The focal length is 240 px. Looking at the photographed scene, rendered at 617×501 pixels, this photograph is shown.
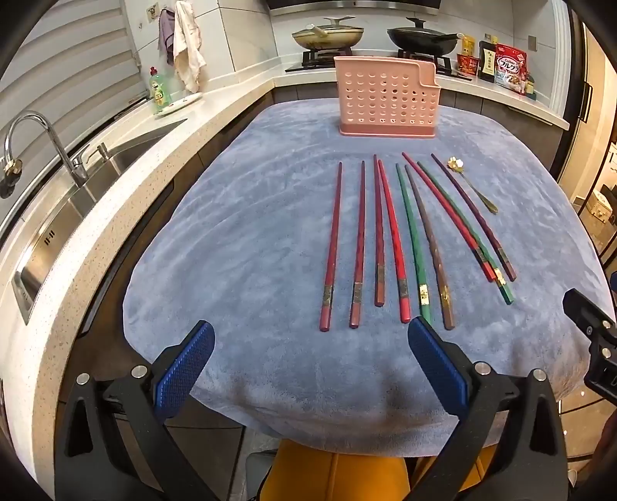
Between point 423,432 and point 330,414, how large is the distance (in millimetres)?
72

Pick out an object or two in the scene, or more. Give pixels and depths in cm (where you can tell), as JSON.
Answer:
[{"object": "blue-grey cloth", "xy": [251, 231], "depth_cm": 25.7}, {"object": "pink perforated utensil holder", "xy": [386, 98], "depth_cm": 31.8}, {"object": "small gold spoon", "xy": [472, 185], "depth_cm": 27.1}, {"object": "yellow stool", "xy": [335, 478]}]

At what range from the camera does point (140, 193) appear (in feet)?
0.91

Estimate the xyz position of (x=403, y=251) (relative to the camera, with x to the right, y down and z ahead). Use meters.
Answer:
(0.091, 0.001, 0.217)

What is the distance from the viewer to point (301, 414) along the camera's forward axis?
144mm

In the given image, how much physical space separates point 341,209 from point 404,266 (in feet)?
0.32

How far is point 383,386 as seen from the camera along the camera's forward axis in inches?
5.75

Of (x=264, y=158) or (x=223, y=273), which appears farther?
(x=264, y=158)

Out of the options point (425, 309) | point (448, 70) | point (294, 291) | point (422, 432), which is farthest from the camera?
point (448, 70)

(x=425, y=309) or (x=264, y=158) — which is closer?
(x=425, y=309)

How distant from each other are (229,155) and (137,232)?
0.21m

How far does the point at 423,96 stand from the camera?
12.00 inches

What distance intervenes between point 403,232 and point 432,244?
3.3cm

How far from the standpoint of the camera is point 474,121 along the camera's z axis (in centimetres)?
42.9

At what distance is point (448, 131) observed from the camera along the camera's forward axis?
1.254 feet

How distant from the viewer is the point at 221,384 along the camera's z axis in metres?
0.16

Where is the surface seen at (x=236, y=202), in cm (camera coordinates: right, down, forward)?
(-9.5, -6.1, 29.3)

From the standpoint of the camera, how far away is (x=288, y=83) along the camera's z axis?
690mm
